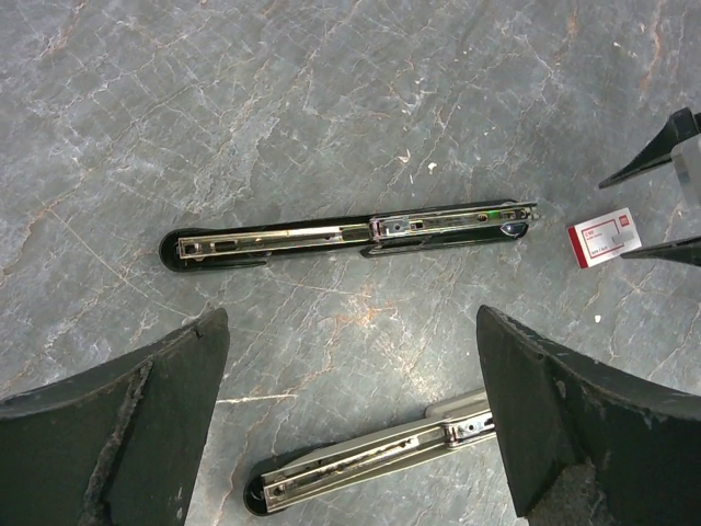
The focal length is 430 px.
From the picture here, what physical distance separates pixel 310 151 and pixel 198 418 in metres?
0.246

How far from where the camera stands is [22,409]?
68 millimetres

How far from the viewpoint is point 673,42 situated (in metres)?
0.468

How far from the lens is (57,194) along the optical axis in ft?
0.906

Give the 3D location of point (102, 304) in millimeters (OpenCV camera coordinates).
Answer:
(-164, 26, 275)

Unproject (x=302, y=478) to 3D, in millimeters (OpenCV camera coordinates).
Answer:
(-34, 135, 270)

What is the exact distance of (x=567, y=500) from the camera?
85 mm

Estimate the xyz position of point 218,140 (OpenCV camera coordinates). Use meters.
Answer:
(-0.101, -0.089, 0.311)

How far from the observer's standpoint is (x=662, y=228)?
423 mm

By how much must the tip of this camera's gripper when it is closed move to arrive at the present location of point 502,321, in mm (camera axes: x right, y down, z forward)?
(45, -3, -23)

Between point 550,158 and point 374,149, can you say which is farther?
point 550,158

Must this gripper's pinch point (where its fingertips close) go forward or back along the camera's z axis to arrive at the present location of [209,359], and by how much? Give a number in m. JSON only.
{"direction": "back", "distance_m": 0.018}

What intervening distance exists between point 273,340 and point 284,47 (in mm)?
226

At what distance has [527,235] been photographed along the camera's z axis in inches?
14.78

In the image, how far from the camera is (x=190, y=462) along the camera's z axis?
4.54 inches

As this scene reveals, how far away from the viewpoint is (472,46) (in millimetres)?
389

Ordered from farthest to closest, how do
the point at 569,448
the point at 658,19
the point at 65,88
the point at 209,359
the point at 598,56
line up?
the point at 658,19 > the point at 598,56 > the point at 65,88 > the point at 209,359 > the point at 569,448

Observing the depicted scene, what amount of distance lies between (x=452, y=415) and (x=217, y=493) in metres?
0.167

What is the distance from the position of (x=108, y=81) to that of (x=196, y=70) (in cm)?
5.9

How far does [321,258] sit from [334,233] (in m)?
0.026

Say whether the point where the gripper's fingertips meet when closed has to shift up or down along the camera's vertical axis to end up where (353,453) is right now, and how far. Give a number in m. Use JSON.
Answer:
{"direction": "down", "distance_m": 0.106}

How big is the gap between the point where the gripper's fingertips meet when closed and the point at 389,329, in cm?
18.2

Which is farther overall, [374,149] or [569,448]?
[374,149]

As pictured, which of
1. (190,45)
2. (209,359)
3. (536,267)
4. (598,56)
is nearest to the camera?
(209,359)

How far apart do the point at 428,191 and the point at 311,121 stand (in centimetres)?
10.9

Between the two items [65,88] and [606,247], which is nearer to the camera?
[65,88]

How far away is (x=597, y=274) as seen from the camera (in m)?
0.391
